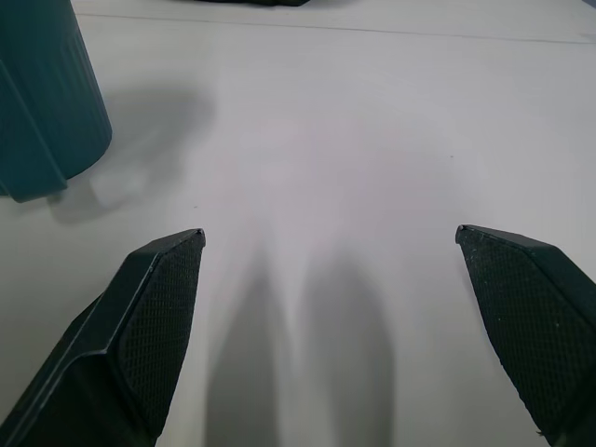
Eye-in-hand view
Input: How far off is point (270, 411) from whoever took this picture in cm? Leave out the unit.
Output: 10.4
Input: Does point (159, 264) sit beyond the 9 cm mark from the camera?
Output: nope
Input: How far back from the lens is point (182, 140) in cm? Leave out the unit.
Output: 19.1
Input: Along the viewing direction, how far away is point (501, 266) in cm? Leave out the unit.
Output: 8.1
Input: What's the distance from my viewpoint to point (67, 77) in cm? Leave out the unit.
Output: 13.9
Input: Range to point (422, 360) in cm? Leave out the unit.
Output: 11.5
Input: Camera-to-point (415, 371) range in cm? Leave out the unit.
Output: 11.3
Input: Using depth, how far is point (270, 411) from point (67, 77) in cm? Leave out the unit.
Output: 14.0
